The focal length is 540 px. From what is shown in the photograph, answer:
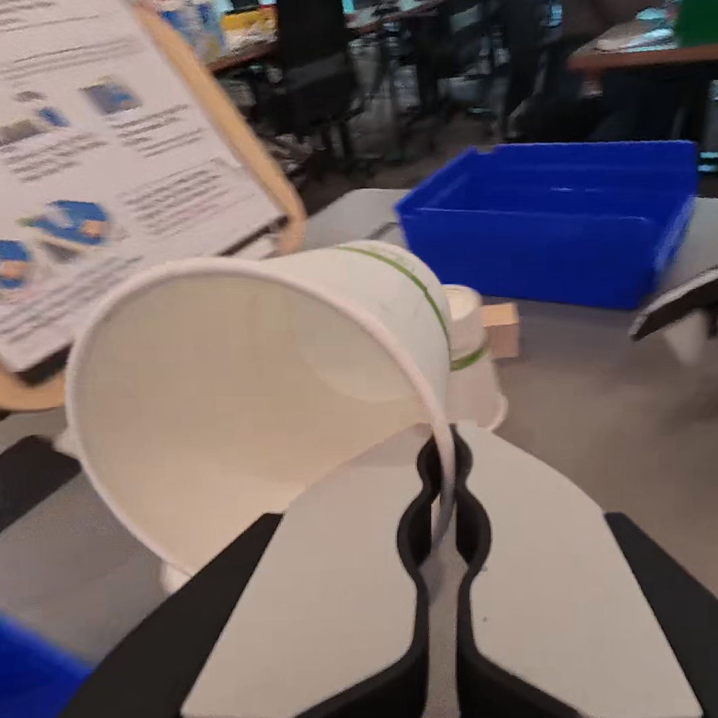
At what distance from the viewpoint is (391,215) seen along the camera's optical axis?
94.0cm

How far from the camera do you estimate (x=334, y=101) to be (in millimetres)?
3272

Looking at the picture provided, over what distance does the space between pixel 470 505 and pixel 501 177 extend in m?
0.746

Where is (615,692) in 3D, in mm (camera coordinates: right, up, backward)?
(31, -40, -55)

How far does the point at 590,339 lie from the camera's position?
0.525 metres

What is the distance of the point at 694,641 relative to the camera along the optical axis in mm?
59

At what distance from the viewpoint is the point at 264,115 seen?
10.919ft

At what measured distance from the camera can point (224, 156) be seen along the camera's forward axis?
0.577 meters

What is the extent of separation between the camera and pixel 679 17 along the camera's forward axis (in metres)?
1.548

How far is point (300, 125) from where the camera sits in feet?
10.351

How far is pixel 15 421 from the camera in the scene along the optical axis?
0.668 m

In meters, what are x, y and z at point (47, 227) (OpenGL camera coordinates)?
(-0.216, 0.085, -0.463)

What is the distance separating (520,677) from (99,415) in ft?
0.382

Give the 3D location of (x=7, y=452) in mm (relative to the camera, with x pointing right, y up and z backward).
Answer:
(-352, -107, -618)
